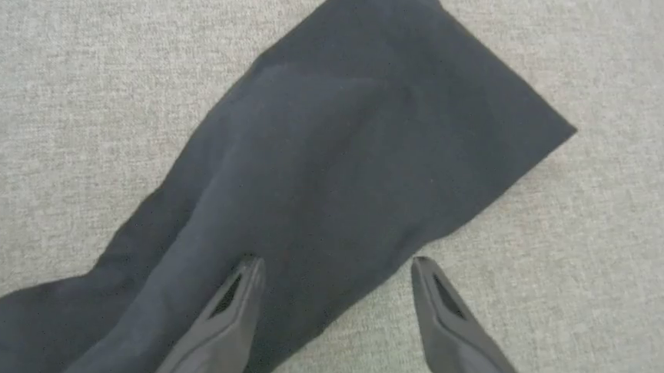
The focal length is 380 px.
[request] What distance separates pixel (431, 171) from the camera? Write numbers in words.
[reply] Fifteen centimetres.
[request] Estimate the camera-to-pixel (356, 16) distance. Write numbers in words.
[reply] Seventeen centimetres.
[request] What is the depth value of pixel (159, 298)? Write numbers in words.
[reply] Eleven centimetres.
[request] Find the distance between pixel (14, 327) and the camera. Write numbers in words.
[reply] Eleven centimetres.
